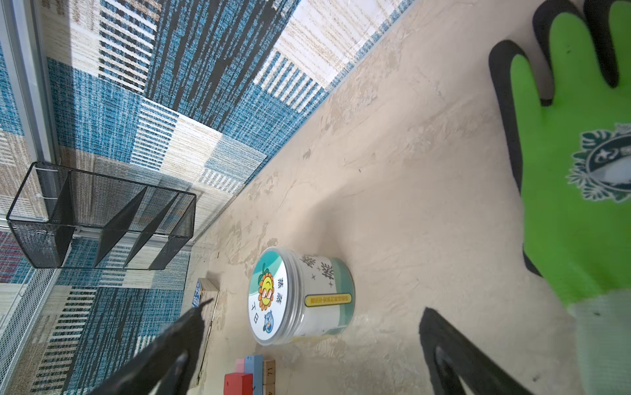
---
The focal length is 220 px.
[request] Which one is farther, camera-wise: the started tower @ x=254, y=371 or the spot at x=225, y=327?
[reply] spot at x=225, y=327
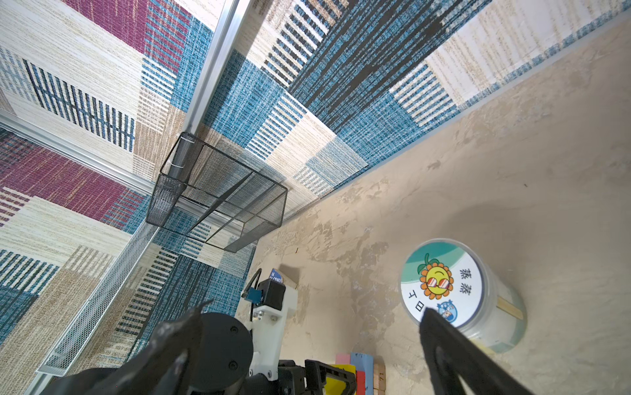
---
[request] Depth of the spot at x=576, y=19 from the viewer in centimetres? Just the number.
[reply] 29.9
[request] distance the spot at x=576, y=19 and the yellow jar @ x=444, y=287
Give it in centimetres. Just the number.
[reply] 39.3
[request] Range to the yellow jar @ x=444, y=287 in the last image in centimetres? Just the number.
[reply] 20.2
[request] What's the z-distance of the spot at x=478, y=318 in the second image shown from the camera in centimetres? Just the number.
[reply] 17.6
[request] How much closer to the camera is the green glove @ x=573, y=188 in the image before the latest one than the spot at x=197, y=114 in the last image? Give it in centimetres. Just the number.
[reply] 37.0
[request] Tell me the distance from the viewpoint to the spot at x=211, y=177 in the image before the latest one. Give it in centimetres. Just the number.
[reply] 60.2
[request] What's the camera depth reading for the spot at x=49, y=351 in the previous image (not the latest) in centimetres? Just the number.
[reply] 61.6
